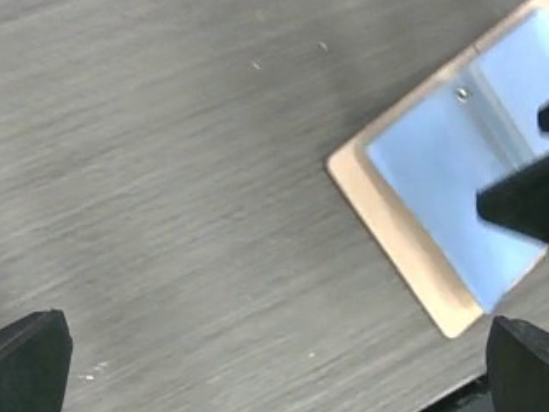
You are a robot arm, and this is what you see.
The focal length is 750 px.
Along the viewing direction, how far away is the point at (290, 7)?
0.342 m.

Could you tell me how far apart the point at (374, 161) and the point at (156, 400) really are?
0.141 m.

Which object lies further away from the lens, the point at (527, 142) or the point at (156, 400)?
The point at (527, 142).

Find the depth of the point at (374, 161).
0.339 m.

